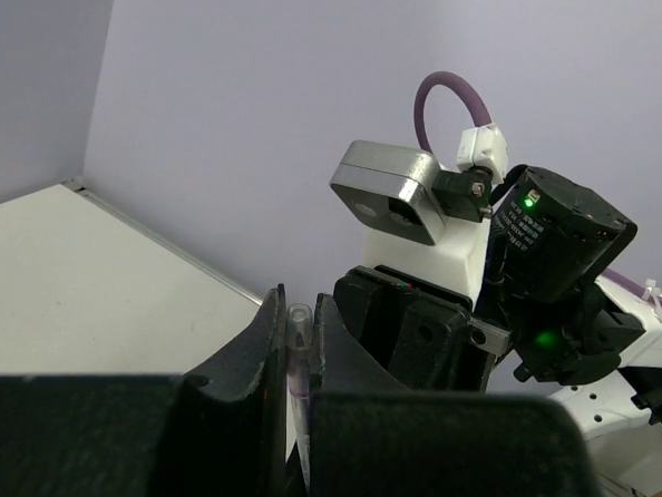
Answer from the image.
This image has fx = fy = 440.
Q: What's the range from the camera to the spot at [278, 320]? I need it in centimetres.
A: 11.2 cm
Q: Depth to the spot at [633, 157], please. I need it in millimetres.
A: 582 mm
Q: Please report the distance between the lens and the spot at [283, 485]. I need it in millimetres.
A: 80 mm
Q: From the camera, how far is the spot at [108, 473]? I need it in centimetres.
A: 3.0 cm
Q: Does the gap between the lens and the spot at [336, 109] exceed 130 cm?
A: no
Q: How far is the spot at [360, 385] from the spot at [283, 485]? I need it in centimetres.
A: 2.4 cm
